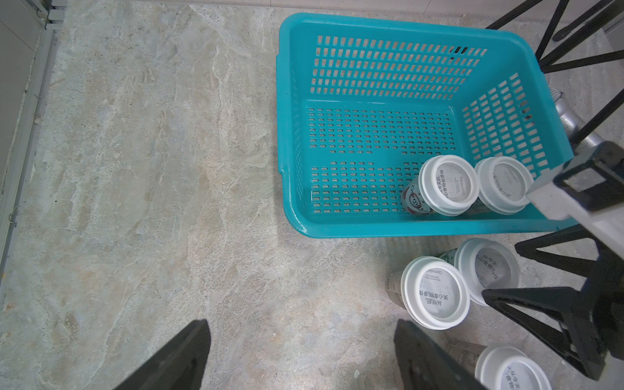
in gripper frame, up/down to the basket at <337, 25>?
15.0 centimetres up.
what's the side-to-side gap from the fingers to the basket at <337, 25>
4.2 centimetres to the right.
